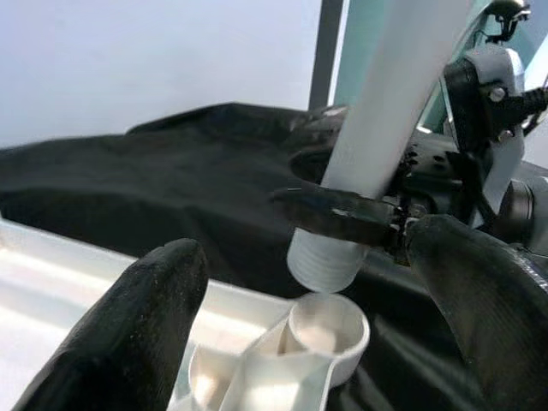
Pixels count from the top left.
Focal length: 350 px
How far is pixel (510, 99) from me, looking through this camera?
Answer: 14.9cm
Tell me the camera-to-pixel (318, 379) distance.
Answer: 21.3cm
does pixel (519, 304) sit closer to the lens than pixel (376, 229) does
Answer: yes
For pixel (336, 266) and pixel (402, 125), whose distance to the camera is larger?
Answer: pixel (336, 266)
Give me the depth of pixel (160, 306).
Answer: 6.9cm
